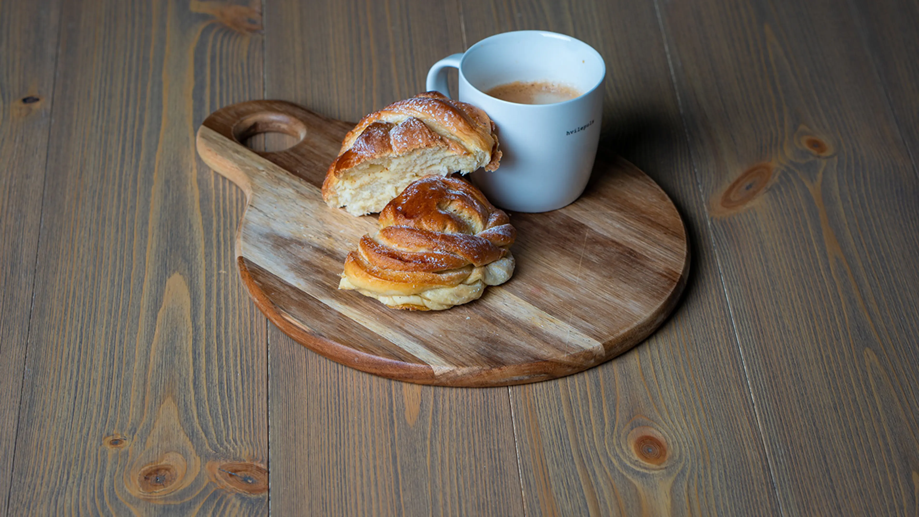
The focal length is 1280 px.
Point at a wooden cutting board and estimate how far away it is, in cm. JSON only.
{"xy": [470, 343], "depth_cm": 68.8}
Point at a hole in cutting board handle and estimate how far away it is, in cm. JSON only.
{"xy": [271, 130], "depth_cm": 84.3}
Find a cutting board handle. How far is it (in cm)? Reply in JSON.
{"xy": [268, 120], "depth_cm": 83.5}
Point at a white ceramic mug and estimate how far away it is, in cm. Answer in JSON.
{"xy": [534, 128], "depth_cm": 72.4}
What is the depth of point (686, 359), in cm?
71.0
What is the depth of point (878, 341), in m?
0.72
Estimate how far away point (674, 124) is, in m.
0.87
